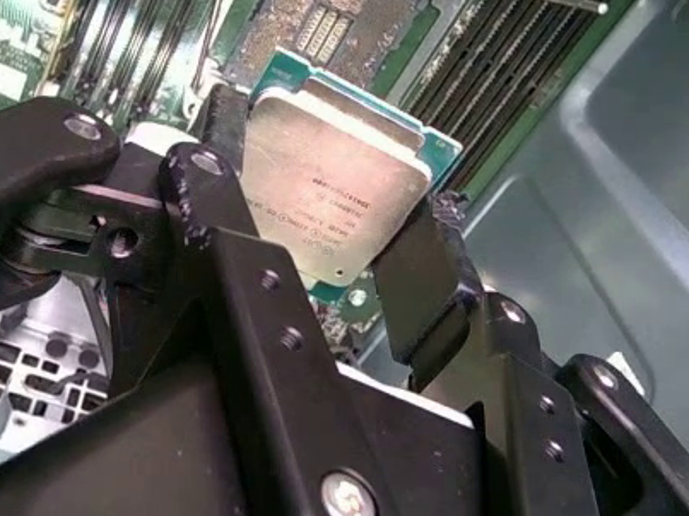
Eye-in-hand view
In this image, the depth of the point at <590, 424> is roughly 11.9 centimetres.
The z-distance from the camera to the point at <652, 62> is 23.1 centimetres.
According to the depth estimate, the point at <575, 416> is 10.4 centimetres from the camera.
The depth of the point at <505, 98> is 25.5 centimetres.
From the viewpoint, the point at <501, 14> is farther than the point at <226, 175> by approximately 12.8 centimetres.
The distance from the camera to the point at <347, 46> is 23.6 centimetres.
